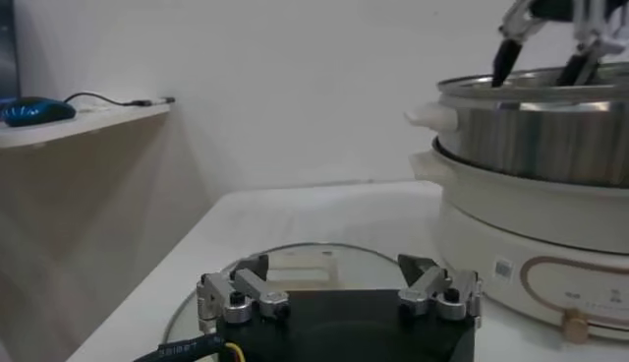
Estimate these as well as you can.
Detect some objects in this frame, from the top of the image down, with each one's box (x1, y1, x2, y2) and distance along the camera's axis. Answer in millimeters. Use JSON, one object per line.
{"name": "stainless steel steamer pot", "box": [407, 63, 629, 188], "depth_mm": 255}
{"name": "blue computer mouse", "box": [1, 97, 77, 127], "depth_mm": 453}
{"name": "white electric cooker", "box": [410, 150, 629, 342], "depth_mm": 273}

